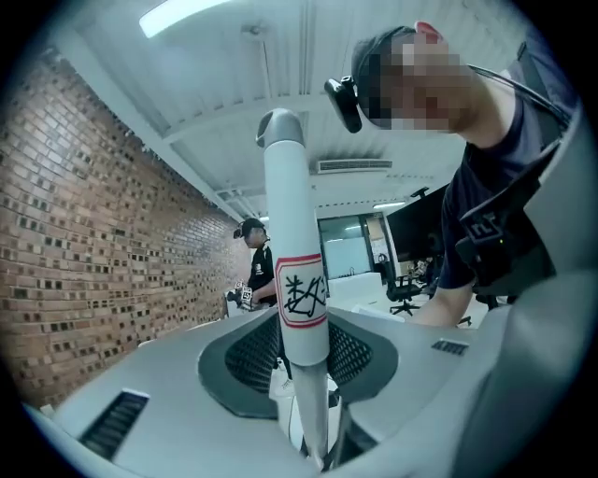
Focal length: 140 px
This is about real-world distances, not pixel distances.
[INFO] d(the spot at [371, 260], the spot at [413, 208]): 3.62 meters
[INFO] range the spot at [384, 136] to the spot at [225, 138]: 2.45 meters
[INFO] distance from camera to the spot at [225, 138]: 1.60 meters
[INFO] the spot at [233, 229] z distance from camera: 3.20 meters
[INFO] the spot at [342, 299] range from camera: 3.71 meters
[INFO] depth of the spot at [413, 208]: 1.48 meters
